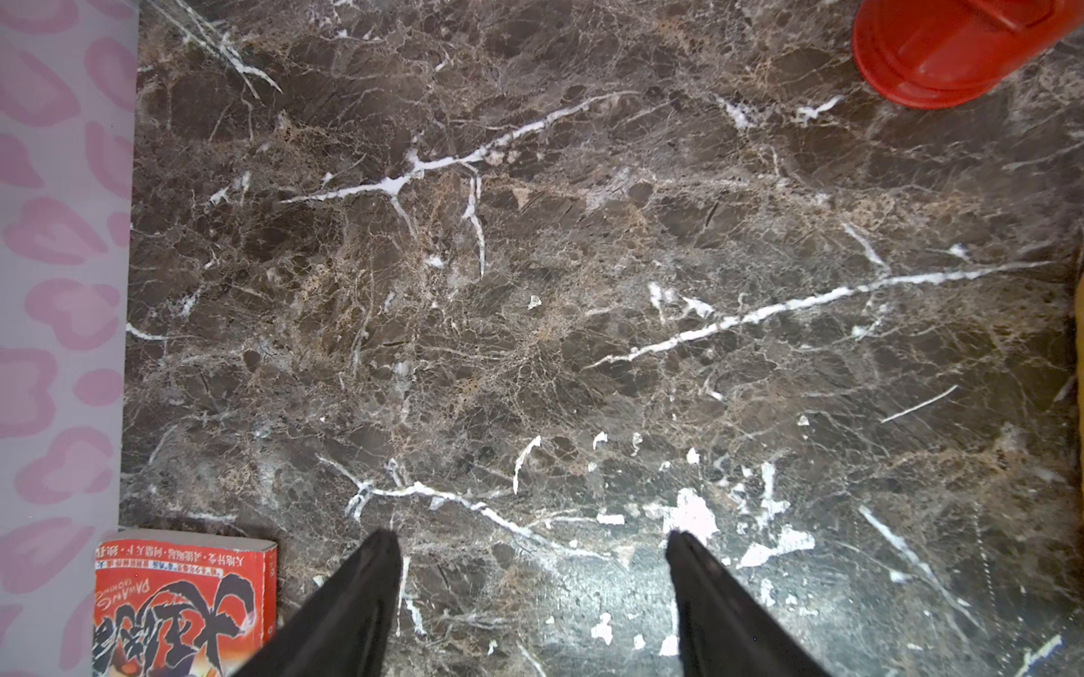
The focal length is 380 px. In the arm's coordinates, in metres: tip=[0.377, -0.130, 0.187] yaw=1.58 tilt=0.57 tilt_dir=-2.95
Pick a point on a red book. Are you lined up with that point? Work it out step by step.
Red book: at (186, 614)
Going straight down, the gripper lands at: (559, 438)
Error right in the image ≈ -0.289 m
Error up in the image ≈ -0.128 m
Image right, in the arm's axes = (cos(yaw), sin(yaw)) = (cos(1.58), sin(1.58)) = (-0.009, 1.000)
Image up, in the arm's axes = (-sin(yaw), cos(yaw)) = (-1.000, -0.009)
Move = error right × image right + error up × image up = -0.289 × (-0.009, 1.000) + (-0.128) × (-1.000, -0.009) = (0.131, -0.288) m
Goal = tip + move = (0.377, -0.130) + (0.131, -0.288) = (0.508, -0.418) m
Distance to move = √(0.131² + (-0.288)²) = 0.316 m
Lined up (within 0.02 m)? 0.316 ≥ 0.02, so no
